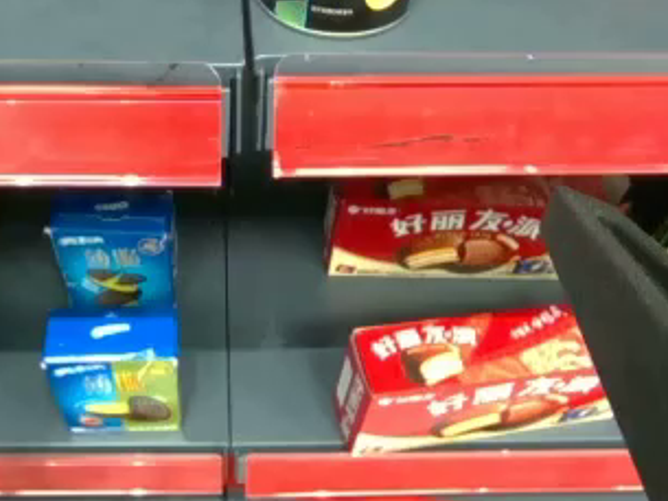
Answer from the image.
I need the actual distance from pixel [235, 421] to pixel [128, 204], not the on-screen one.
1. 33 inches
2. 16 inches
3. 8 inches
3

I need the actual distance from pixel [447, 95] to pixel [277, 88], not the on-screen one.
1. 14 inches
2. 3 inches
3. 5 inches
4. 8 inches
2

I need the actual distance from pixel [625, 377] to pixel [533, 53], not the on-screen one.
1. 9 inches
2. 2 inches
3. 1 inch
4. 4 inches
1

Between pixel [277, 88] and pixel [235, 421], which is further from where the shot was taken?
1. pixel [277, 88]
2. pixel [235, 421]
2

